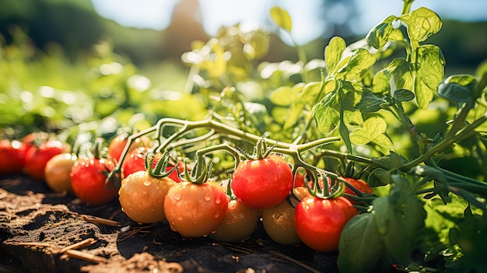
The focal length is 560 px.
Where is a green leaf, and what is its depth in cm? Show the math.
Location: (428, 73)
Edge pixels: (422, 107), (432, 44)
Span in the image = √((432 - 422)² + (107 - 44)²) = 64 px
Actual span ≈ 3.7 cm
Distance = focal length · actual span / span in the image = 560 · 3.7 / 64 = 32.4 cm
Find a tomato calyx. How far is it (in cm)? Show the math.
Location: (258, 151)
Edge pixels: (243, 155), (276, 144)
Span in the image = √((276 - 243)² + (155 - 144)²) = 35 px
Actual span ≈ 2.0 cm
Distance = focal length · actual span / span in the image = 560 · 2.0 / 35 = 32.0 cm
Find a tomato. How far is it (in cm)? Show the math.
Location: (195, 208)
Edge pixels: (166, 213), (228, 201)
Span in the image = √((228 - 166)² + (213 - 201)²) = 63 px
Actual span ≈ 3.6 cm
Distance = focal length · actual span / span in the image = 560 · 3.6 / 63 = 32.0 cm
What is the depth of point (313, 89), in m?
0.379
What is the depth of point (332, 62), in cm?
35.7
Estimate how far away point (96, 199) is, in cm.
40.2
